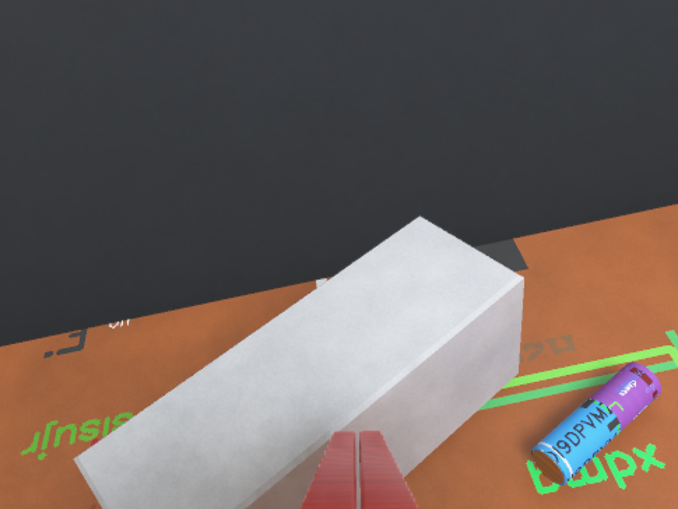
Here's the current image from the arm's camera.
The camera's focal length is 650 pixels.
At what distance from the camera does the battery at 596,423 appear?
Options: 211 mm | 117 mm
211 mm

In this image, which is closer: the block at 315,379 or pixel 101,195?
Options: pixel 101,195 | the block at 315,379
the block at 315,379

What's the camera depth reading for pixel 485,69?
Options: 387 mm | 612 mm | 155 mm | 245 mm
612 mm

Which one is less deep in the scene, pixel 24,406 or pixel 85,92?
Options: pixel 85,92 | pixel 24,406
pixel 24,406

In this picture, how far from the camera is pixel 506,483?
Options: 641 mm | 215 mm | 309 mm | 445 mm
215 mm

